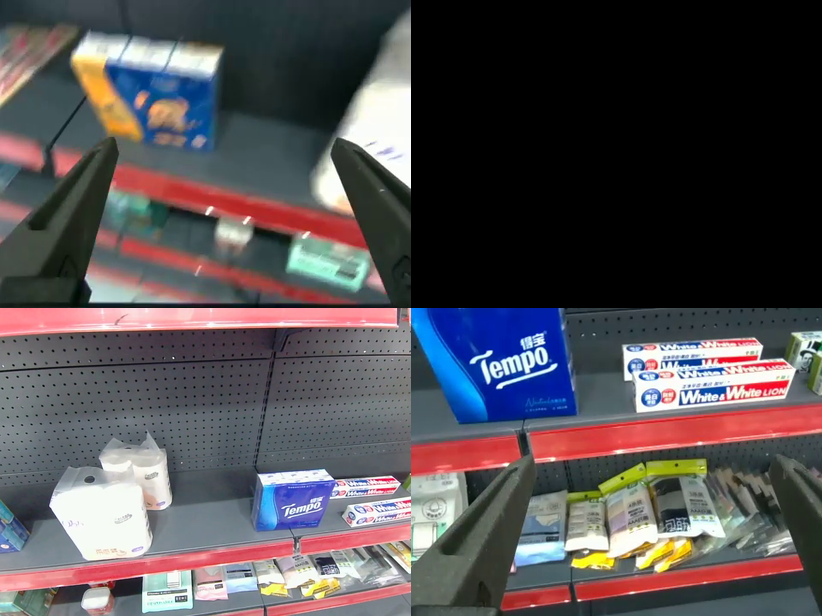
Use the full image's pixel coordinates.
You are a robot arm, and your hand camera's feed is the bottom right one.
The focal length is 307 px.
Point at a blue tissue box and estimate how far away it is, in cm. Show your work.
Position in the image: (496, 359)
Edges: (432, 366), (568, 356)
Span in pixels = √((568 − 432)² + (366 − 356)²) = 136 px
Actual span ≈ 15.9 cm
Distance = focal length × actual span ÷ span in pixels = 307 × 15.9 ÷ 136 = 35.9 cm
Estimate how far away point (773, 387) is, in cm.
40.6
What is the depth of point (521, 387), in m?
0.38
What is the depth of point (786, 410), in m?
0.41
